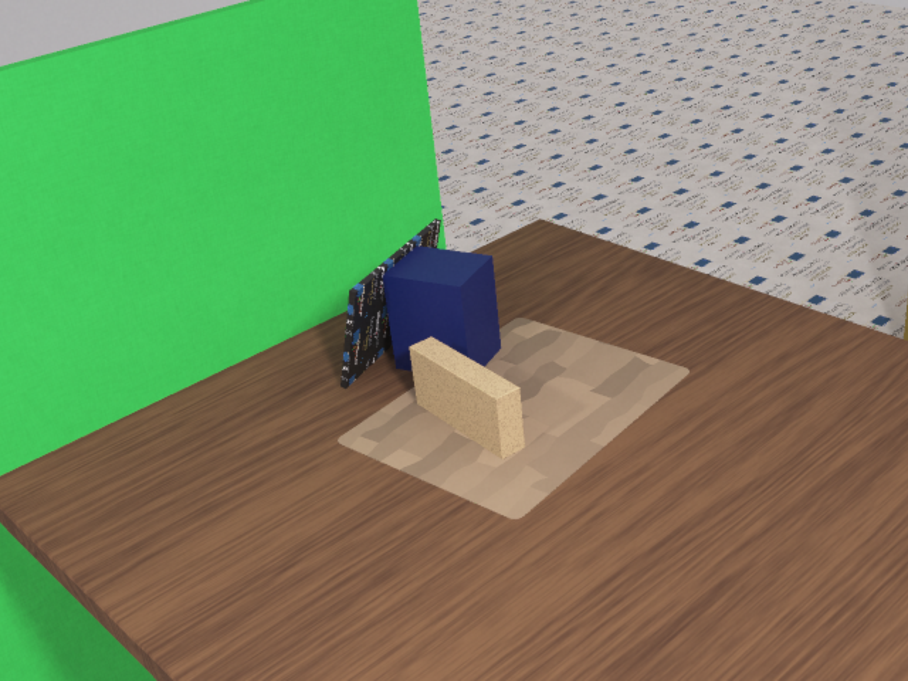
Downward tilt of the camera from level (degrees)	29 deg
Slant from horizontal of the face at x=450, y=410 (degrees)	90 deg
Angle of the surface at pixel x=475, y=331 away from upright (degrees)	0 deg
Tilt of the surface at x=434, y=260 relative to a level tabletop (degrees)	0 deg
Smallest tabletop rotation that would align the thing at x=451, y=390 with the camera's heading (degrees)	33 deg
